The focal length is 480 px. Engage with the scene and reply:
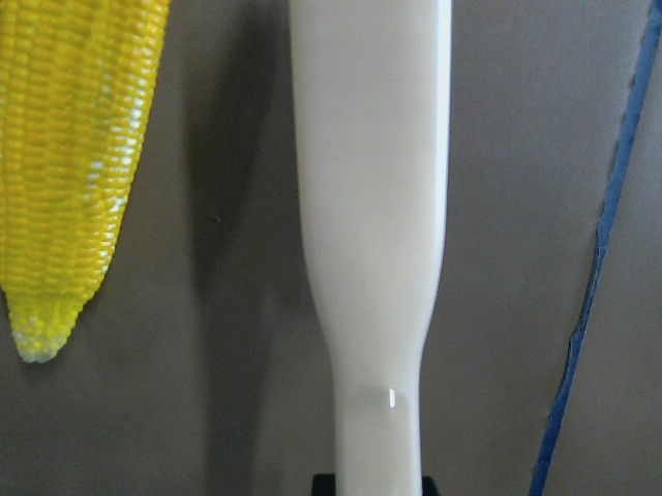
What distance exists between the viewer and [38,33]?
16.0cm

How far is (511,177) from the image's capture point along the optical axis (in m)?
0.251

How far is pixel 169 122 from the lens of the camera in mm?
210

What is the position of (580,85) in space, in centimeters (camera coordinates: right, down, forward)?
(12.8, -8.4, 24.7)

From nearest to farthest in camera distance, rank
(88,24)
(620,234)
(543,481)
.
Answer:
1. (88,24)
2. (620,234)
3. (543,481)

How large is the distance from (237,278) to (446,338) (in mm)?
119

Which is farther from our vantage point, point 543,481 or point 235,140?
point 543,481

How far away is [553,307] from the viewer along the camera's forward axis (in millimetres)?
275

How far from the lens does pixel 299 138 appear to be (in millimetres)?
154

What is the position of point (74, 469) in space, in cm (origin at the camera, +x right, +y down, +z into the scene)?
(-12.8, 11.1, 23.7)

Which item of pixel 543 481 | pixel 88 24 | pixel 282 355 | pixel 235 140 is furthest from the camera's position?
pixel 543 481

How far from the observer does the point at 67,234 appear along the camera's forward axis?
17.5 cm

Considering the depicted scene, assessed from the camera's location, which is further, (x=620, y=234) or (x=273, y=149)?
(x=620, y=234)

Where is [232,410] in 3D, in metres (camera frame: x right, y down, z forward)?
(-0.052, 0.085, 0.247)

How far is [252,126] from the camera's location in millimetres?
218

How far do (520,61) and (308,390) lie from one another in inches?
7.86

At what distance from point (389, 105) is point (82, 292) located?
0.139m

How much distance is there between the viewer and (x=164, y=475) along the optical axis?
0.247 m

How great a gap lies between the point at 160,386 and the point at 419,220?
16.3cm

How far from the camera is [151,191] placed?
8.46 inches

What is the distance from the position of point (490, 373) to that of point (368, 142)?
0.618 feet

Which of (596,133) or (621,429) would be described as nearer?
(596,133)

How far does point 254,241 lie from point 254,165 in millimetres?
36
